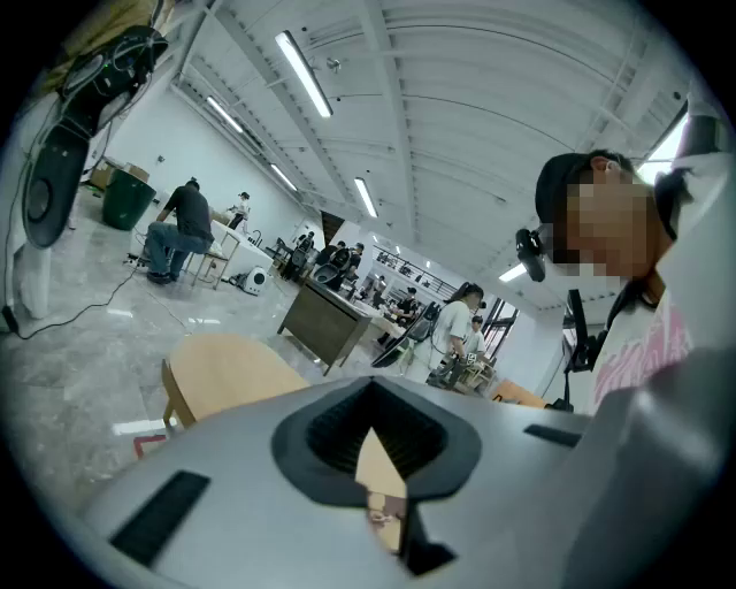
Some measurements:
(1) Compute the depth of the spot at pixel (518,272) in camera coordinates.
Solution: 2.18 m.
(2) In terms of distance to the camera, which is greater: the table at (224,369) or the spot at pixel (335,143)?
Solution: The spot at pixel (335,143).
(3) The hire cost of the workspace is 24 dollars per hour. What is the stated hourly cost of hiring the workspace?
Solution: 24 dollars per hour
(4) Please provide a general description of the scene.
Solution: The photo shows a large, bright indoor workspace with a white ceiling, strip lights and a shiny grey floor. Several people are sitting or standing around tables and equipment, and a person in a dark cap is close to the camera on the right. A wooden-topped table with a rounded end stands in the foreground.
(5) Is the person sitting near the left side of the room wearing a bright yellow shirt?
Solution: No, the shirt is dark.
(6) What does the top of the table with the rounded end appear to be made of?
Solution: It appears to be made of light-coloured wood.
